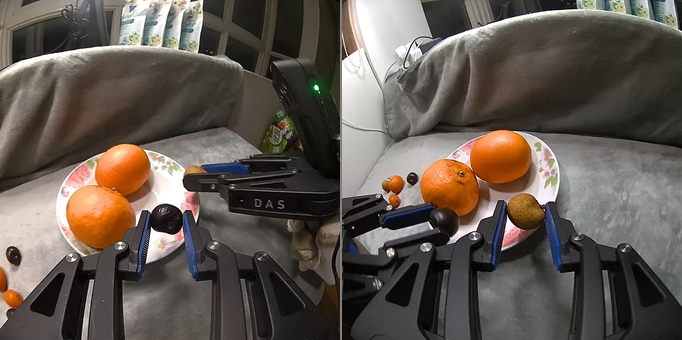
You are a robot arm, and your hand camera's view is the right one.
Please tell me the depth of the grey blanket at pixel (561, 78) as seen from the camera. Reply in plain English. 181 millimeters or so.
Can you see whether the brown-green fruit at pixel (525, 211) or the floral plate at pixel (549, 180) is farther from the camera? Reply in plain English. The floral plate sits farther back.
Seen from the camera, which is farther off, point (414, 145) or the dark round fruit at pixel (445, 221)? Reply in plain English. Point (414, 145) is deeper.
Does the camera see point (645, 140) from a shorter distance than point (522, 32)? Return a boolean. false
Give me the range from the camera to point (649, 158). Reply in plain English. The depth is 169 millimeters.
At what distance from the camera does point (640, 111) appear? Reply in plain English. 161 millimeters.
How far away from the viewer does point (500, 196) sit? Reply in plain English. It's about 200 millimeters away.
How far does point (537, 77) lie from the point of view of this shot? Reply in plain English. I'd say 193 millimeters.
